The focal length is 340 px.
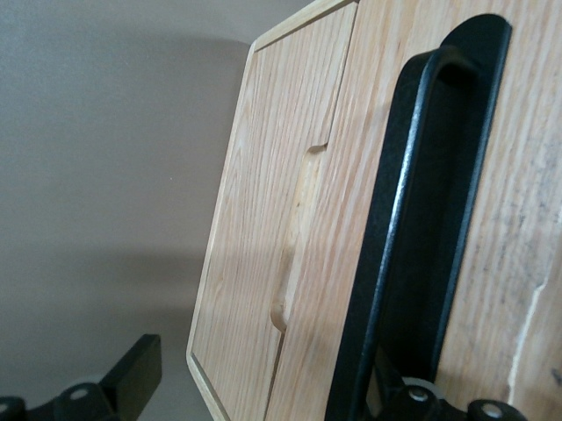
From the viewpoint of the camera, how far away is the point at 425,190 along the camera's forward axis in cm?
13.0

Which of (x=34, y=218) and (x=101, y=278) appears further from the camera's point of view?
(x=101, y=278)

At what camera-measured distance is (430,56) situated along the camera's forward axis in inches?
4.40

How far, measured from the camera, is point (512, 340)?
0.350 feet

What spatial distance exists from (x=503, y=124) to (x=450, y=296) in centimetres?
6.4

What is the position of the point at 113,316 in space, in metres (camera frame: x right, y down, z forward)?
(-0.157, 0.093, 0.313)

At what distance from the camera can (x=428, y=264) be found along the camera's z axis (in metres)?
0.130

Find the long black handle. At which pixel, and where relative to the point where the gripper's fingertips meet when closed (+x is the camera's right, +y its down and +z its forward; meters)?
(414, 246), offset (0.062, -0.040, -0.032)

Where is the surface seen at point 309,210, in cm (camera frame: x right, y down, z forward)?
(1.6, -0.3, 21.2)

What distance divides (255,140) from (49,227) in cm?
18.3

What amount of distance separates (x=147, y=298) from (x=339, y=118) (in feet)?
0.818

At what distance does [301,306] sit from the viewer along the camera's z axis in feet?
0.663

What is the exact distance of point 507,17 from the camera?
12.3 centimetres

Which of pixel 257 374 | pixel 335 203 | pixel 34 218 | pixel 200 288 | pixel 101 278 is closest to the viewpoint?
pixel 335 203

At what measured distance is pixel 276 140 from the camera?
0.261m

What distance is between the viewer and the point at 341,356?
12.5 centimetres

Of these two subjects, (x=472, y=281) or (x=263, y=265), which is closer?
(x=472, y=281)

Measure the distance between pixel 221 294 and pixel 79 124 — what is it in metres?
0.184
